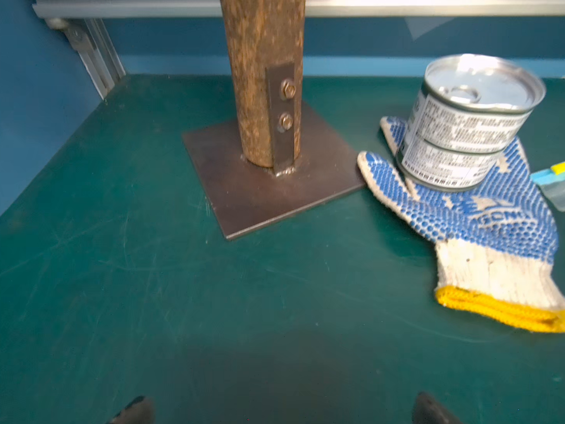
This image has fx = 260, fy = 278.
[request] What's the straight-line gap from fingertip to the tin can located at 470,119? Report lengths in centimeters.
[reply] Estimated at 18.2 cm.
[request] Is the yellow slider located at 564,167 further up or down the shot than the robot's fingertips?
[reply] In the shot, the yellow slider located at 564,167 appears further up.
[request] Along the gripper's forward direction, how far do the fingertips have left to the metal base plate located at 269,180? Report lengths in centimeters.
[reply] 15.9 cm forward.
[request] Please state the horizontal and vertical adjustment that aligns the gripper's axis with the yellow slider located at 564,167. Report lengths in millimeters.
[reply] The alignment correction needed for the yellow slider located at 564,167 in the gripper frame is 224 mm to the right and 51 mm up.
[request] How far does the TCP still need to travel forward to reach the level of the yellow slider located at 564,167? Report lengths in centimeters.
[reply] 14.9 cm.
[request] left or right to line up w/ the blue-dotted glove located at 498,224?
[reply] Right, that's it.
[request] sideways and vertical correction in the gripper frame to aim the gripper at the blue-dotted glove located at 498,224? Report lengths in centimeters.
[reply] Move the gripper 15.1 cm to the right and 2.2 cm up.
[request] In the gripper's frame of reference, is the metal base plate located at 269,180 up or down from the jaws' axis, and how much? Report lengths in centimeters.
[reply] The gripper's vertical error to the metal base plate located at 269,180, expressed in its own frame, is 3.8 cm up.
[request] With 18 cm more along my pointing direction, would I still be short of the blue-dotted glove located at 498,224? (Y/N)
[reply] N
